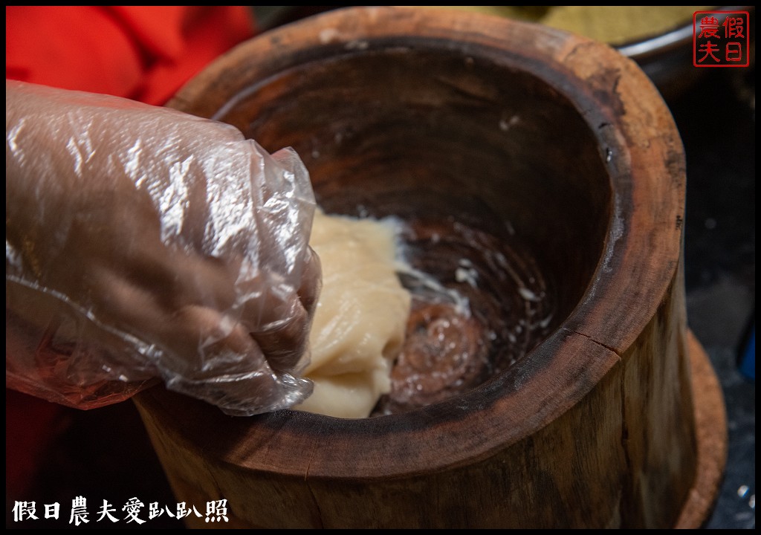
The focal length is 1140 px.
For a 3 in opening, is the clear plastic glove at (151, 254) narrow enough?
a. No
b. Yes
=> a. No
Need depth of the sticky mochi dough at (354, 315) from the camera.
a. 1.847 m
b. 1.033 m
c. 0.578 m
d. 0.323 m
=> c. 0.578 m
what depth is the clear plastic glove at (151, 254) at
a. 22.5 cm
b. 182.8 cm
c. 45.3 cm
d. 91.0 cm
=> c. 45.3 cm
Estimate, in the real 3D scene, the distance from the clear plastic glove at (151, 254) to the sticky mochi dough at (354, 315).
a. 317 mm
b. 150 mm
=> b. 150 mm
